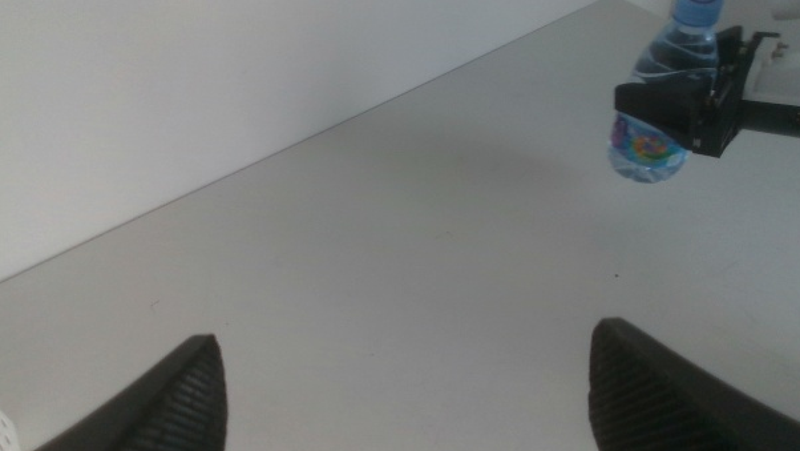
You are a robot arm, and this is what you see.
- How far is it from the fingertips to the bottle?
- ~41.6 cm
